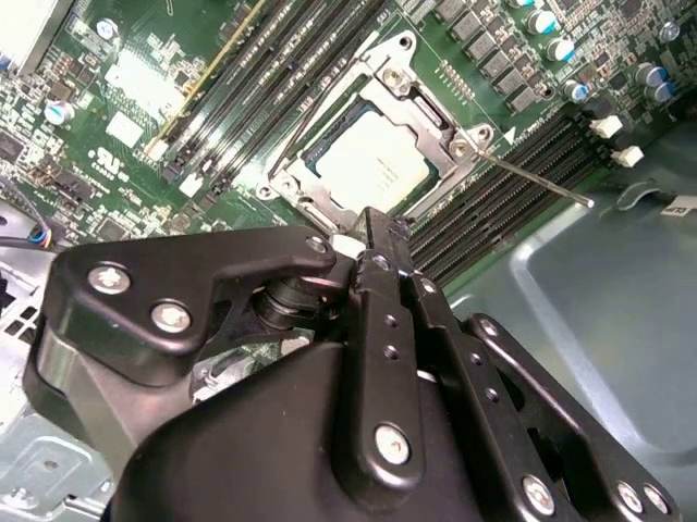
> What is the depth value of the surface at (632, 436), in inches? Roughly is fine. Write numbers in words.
Six inches
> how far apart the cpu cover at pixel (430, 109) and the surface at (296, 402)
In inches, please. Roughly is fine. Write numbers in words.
Six inches
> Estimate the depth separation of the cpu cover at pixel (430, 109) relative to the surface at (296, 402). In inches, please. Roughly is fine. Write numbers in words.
Five inches
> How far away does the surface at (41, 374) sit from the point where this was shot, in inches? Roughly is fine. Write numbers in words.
Three inches
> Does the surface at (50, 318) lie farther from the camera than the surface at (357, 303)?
Nope
